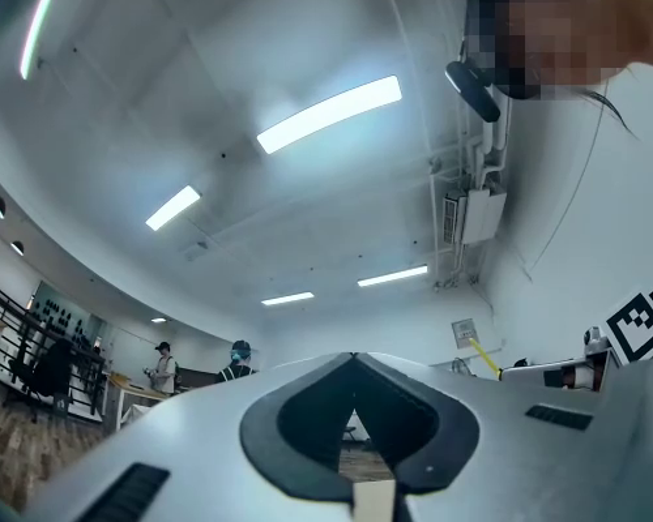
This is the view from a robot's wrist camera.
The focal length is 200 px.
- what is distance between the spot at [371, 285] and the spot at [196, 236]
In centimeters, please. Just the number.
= 404.6
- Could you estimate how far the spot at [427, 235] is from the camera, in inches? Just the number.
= 132.1
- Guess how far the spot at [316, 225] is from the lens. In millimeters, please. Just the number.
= 3351
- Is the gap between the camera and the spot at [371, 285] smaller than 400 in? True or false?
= True
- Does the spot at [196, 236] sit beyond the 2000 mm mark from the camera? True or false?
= True
